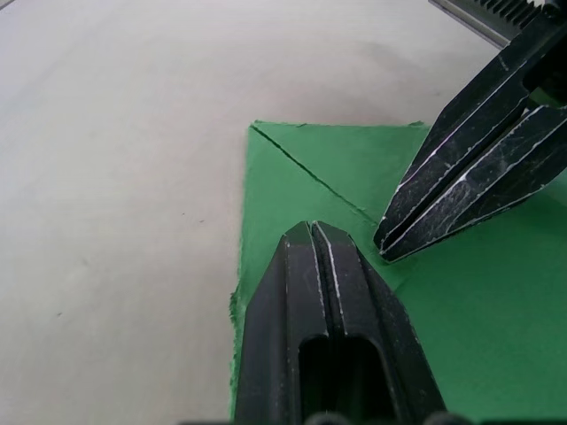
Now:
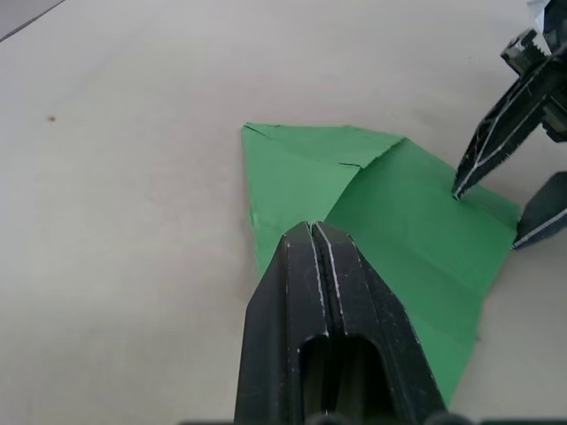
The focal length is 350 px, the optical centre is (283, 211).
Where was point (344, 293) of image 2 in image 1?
on the gripper
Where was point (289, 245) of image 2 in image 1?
on the gripper
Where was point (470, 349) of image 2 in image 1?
out of view
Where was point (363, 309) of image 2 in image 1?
on the gripper
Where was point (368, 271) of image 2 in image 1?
on the gripper
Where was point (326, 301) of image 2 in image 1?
on the gripper
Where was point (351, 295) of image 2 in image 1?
on the gripper
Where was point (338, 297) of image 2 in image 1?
on the gripper
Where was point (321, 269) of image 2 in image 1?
on the gripper
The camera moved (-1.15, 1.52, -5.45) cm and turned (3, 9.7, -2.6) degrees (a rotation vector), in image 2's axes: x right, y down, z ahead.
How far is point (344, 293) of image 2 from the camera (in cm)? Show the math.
In image 1: it moves with the camera, so can't triangulate
Depth by eye ≈ 6.3 cm
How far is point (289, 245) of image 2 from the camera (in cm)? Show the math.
In image 1: it moves with the camera, so can't triangulate
Depth by eye ≈ 7.2 cm
